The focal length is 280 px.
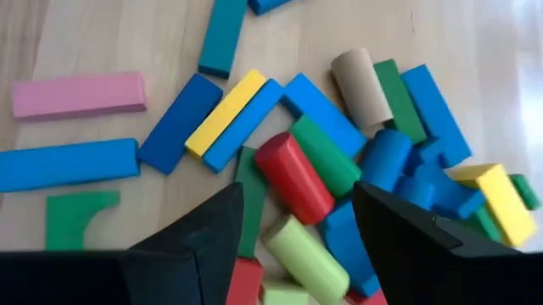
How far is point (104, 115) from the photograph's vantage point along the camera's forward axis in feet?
0.630

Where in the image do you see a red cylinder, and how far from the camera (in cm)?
(295, 176), 17.7 cm

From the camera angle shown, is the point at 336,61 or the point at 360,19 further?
the point at 360,19

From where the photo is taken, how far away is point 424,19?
0.272 metres

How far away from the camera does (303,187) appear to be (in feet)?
0.591

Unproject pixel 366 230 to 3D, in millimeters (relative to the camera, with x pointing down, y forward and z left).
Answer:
(27, 95, -33)

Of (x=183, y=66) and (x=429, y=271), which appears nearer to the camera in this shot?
(x=429, y=271)

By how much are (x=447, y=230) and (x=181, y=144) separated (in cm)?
16.2

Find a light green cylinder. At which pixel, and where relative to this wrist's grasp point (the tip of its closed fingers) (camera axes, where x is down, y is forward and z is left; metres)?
[306,259], offset (0.051, 0.070, -0.013)

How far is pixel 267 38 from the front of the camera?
9.09 inches

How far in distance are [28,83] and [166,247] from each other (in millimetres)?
186

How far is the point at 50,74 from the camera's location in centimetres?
19.0

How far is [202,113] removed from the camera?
0.195m

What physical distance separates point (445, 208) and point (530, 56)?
0.721ft

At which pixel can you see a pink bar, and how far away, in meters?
(78, 94), 0.179 meters

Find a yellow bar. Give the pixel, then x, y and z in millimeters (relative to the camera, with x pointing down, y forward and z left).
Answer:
[226,113], at (-27, 189, 30)

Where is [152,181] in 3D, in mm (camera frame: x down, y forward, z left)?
(20, 192, 83)

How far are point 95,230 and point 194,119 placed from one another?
0.098 m

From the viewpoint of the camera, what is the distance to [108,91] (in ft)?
0.603

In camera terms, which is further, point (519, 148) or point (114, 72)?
point (519, 148)

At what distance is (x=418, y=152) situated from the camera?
0.212 metres
